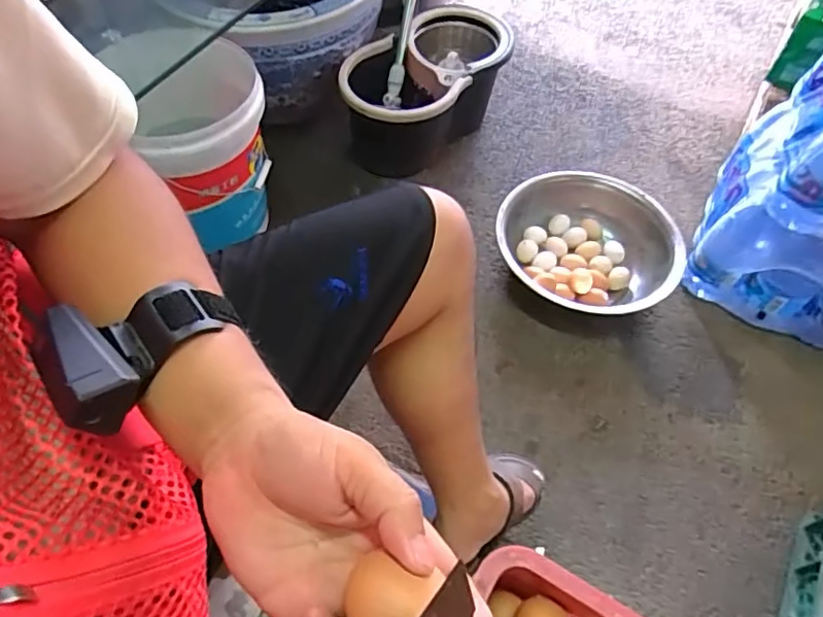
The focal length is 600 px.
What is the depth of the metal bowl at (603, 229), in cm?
111.7
